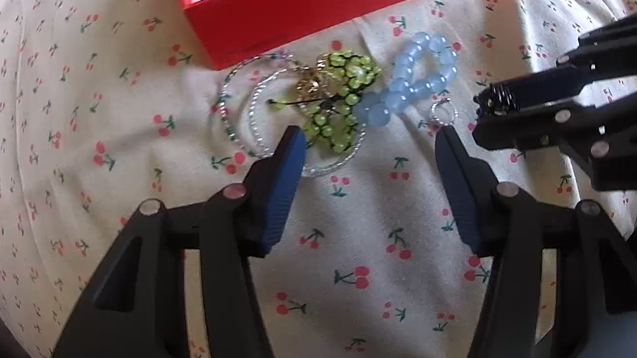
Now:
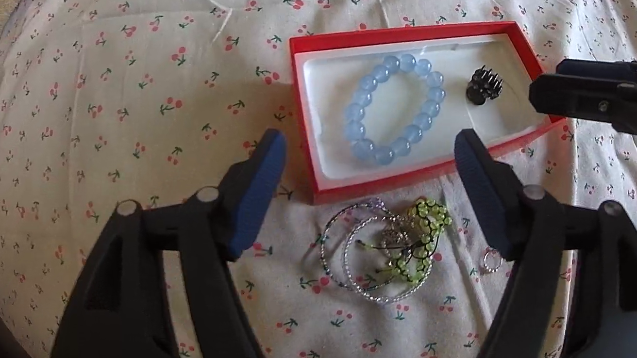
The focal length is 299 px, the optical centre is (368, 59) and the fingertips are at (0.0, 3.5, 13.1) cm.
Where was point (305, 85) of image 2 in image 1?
out of view
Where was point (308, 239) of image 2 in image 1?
[209, 102]
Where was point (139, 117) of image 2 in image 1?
[65, 44]
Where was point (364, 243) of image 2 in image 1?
[276, 102]
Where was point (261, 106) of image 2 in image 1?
out of view
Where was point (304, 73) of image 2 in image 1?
out of view
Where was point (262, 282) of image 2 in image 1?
[169, 166]
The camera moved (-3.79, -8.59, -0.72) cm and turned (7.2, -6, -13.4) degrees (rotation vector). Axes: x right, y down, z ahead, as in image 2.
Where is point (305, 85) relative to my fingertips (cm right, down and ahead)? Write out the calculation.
In image 1: out of view, so can't triangulate
Estimated depth: about 17.2 cm
Right of the camera = (x - centre x) * depth / focal length = (305 - 368) * 17.2 / 299 = -3.6 cm
Down from the camera = (y - centre y) * depth / focal length = (85 - 59) * 17.2 / 299 = 1.5 cm
From the fingertips = (right, down, depth) - fingertips = (-3.6, 1.5, 17.2) - (0.0, 3.5, 13.1) = (-3.6, -2.0, 4.1) cm
Would closing now pinch that exact spot? no
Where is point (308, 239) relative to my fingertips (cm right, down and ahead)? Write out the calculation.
In image 1: (209, 102)
Lens distortion: too large to triangulate
Estimated depth: about 15.6 cm
Right of the camera: about -3.7 cm
Down from the camera: about 11.1 cm
From the fingertips = (right, down, depth) - fingertips = (-3.7, 11.1, 15.6) - (0.0, 3.5, 13.1) = (-3.7, 7.6, 2.5) cm
Would closing now pinch that exact spot? no
